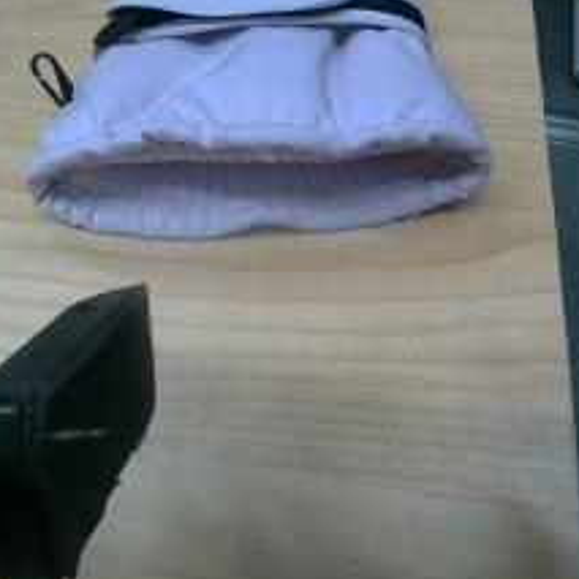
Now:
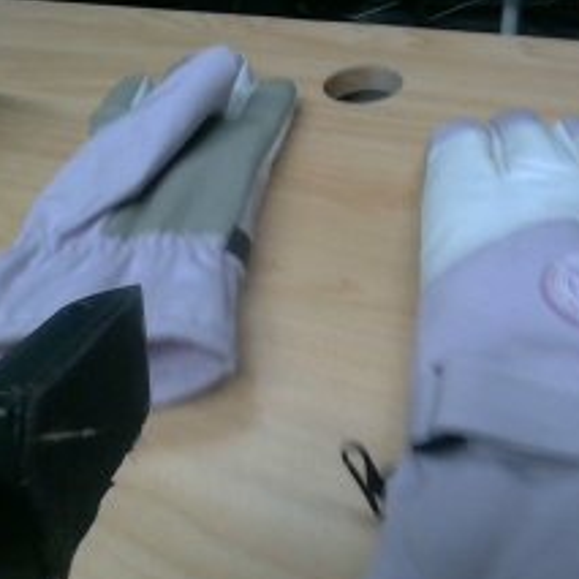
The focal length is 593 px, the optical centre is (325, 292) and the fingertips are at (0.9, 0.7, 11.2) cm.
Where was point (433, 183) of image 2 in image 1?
out of view
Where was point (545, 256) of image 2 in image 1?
out of view
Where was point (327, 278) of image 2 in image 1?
[48, 1]
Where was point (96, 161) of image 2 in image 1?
out of view
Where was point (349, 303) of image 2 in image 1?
[70, 15]
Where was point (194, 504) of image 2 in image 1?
out of view
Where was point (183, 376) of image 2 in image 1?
out of view
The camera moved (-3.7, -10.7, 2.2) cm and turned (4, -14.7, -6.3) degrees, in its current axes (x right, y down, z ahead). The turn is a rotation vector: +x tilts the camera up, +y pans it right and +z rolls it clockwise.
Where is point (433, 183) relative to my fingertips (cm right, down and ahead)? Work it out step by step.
In image 1: out of view, so can't triangulate
Depth by eye ≈ 24.7 cm
Right of the camera = (x - centre x) * depth / focal length = (433 - 325) * 24.7 / 593 = 4.5 cm
Down from the camera = (y - centre y) * depth / focal length = (183 - 292) * 24.7 / 593 = -4.5 cm
Offset = (right, down, depth) - fingertips = (4.5, -4.5, 24.7) - (0.9, 0.7, 11.2) = (3.6, -5.2, 13.5) cm
Would the fingertips close on that exact spot? no
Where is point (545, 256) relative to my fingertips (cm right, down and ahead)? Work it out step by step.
In image 1: out of view, so can't triangulate
Depth by eye ≈ 19.5 cm
Right of the camera = (x - centre x) * depth / focal length = (545 - 325) * 19.5 / 593 = 7.2 cm
Down from the camera = (y - centre y) * depth / focal length = (256 - 292) * 19.5 / 593 = -1.2 cm
Offset = (right, down, depth) - fingertips = (7.2, -1.2, 19.5) - (0.9, 0.7, 11.2) = (6.3, -1.9, 8.3) cm
Would the fingertips close on that exact spot? no
